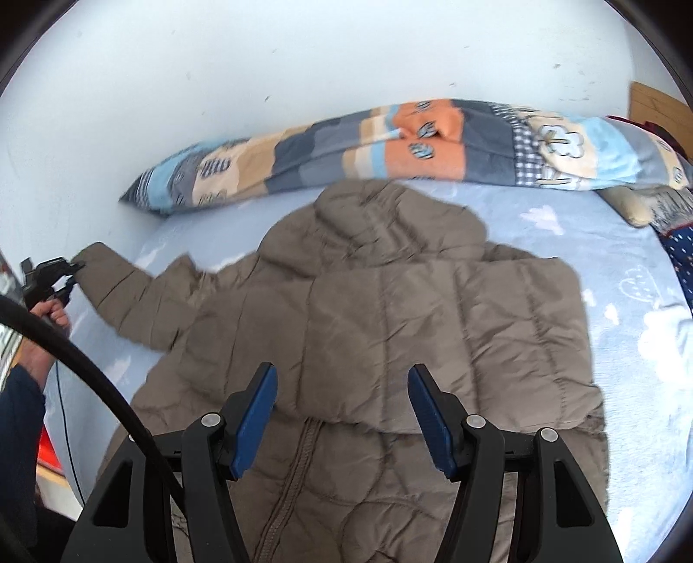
- the point at column 567, row 280 or the point at column 180, row 209 nearer to camera
Tell me briefly.
- That would be the point at column 567, row 280.
- Which lies at a shorter distance from the camera: the point at column 351, row 363 or the point at column 407, row 198? Tell me briefly.
- The point at column 351, row 363.
- Is the point at column 200, row 204 more than 50 in from where the picture was taken? (Y/N)
- N
